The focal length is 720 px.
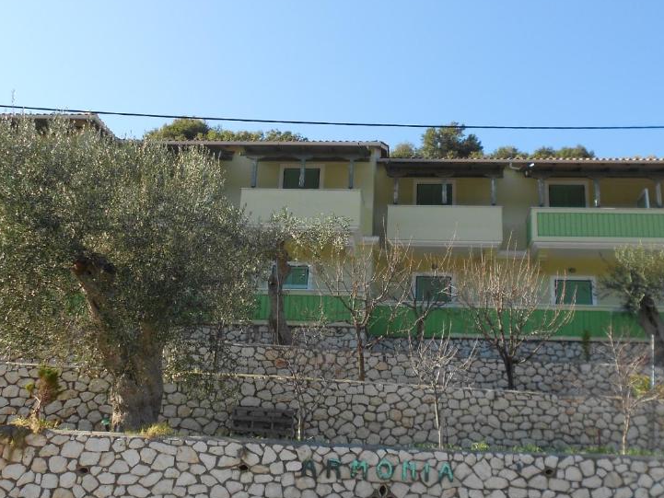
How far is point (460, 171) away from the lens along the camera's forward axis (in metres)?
22.7

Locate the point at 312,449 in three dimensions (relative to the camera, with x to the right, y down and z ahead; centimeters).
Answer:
(-29, 311, 1138)

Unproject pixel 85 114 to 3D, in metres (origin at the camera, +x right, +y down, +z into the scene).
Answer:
(-6.50, -3.56, 19.45)

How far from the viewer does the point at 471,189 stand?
23611mm

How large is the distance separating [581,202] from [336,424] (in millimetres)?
12411

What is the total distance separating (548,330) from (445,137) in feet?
70.6

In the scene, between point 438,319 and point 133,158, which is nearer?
point 133,158

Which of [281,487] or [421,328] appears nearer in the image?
[281,487]

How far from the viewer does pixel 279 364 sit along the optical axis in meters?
16.8

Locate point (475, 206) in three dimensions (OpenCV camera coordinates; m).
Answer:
(4.35, -1.28, 21.60)

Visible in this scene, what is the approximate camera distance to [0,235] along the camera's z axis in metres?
12.2

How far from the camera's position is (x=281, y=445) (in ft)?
37.6

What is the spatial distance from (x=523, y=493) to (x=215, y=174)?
8.70 meters

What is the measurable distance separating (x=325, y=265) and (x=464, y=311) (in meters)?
3.95

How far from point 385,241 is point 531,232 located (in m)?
4.39

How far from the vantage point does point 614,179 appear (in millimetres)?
22785

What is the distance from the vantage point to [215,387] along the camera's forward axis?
569 inches

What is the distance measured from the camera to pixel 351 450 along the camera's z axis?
11368 mm

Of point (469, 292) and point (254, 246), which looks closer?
point (254, 246)

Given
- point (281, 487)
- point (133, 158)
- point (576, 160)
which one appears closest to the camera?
point (281, 487)

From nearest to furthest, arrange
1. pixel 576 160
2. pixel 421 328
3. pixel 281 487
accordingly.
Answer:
pixel 281 487 → pixel 421 328 → pixel 576 160

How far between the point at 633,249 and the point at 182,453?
13666mm

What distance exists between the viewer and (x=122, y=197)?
41.8ft
